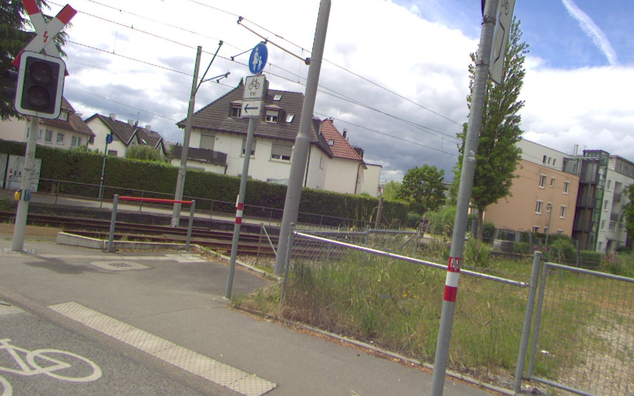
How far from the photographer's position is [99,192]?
21.1 meters

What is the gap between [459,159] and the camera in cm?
3886

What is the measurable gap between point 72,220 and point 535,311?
14617 millimetres

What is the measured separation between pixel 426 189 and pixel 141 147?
41.4m

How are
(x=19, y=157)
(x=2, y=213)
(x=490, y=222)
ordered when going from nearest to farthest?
(x=2, y=213) → (x=19, y=157) → (x=490, y=222)

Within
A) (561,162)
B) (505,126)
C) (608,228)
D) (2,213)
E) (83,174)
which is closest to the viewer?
(2,213)

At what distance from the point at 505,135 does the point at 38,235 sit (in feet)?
117

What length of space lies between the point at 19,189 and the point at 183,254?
13656 mm

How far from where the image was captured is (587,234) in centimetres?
5173

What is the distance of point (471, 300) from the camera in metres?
6.79

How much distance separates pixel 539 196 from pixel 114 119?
6001cm

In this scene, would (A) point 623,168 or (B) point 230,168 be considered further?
(A) point 623,168

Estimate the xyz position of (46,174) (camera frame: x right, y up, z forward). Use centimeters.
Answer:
(-1175, 96, 1991)

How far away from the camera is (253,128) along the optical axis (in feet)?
124

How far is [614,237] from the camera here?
208ft

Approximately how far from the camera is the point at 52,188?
20166mm

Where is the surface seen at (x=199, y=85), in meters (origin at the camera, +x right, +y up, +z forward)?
(-4.76, 4.41, 18.53)

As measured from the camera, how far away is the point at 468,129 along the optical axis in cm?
3801

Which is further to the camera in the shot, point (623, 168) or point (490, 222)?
point (623, 168)

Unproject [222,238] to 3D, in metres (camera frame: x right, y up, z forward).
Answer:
(-3.52, -1.44, 16.95)

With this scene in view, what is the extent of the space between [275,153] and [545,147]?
32.9 metres

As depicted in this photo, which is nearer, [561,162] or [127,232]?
[127,232]

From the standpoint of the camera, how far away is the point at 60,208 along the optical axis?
55.3 feet
